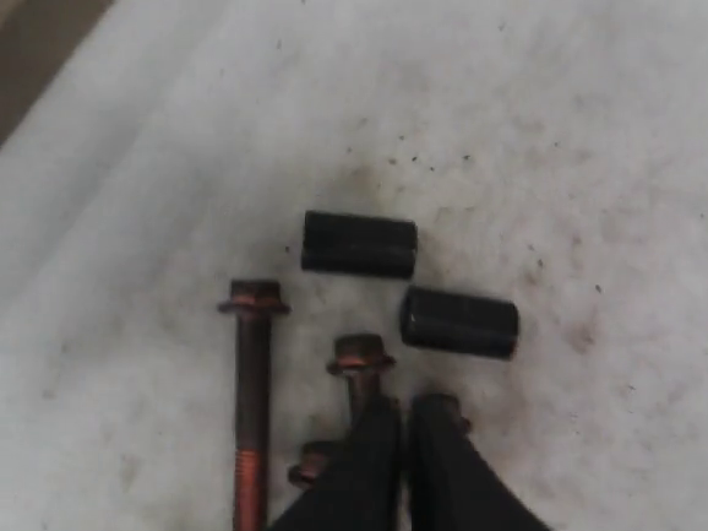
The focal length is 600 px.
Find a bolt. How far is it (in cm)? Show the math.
Pixel: (254, 301)
Opposite edges: (251, 281), (266, 515)
Size in pixels = sqrt((266 - 251)^2 + (515 - 281)^2) = 234 px
Physical size: about 6.8 cm
Distance = focal length * physical size / size in pixels = 600 * 6.8 / 234 = 17.4 cm
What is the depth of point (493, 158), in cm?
20.2
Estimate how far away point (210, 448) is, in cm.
17.9
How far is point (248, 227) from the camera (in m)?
0.187
